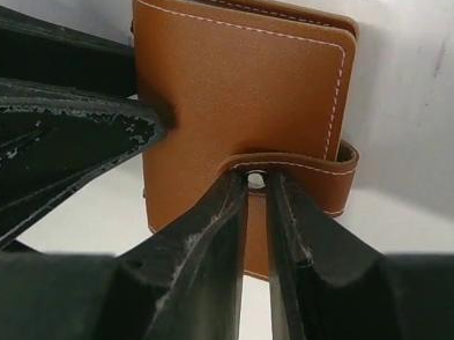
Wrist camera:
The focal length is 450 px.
Query: side-to-side offset of the card holder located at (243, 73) from fingertips
Result: 5 mm to the left
Query: Along the approach axis, how far is the card holder ahead of the jaws?
Result: 22 mm
